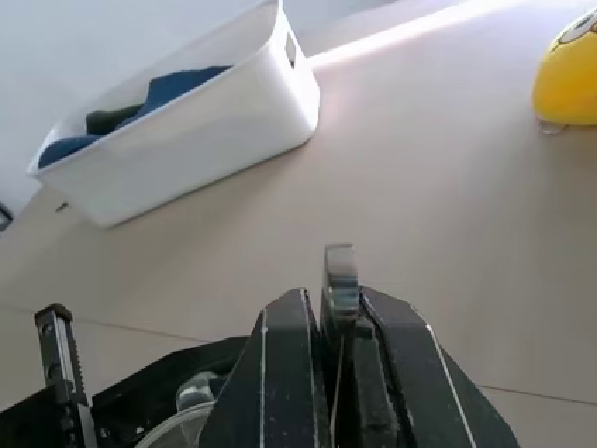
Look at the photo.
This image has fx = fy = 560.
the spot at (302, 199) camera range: 17.0 in
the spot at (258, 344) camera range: 2.9 in
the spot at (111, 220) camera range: 21.8 in
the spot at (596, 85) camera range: 12.1 in
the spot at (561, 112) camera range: 12.9 in
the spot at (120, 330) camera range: 16.9 in
